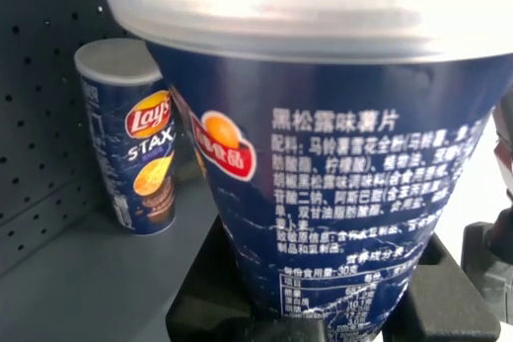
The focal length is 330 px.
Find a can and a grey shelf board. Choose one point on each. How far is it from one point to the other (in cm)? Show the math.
Can: at (125, 93), depth ≈ 25.6 cm
Grey shelf board: at (88, 293), depth ≈ 31.7 cm
Difference across the image ≈ 19.4 cm
Depth difference = 31.7 - 25.6 = 6.1 cm
Distance = √(difference across the image² + depth difference²) = √(19.4² + 6.1²) = 20.3 cm
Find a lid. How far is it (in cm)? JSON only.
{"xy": [114, 62], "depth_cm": 25.9}
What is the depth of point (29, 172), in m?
0.300
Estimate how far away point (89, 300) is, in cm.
31.1
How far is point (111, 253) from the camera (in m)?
0.354
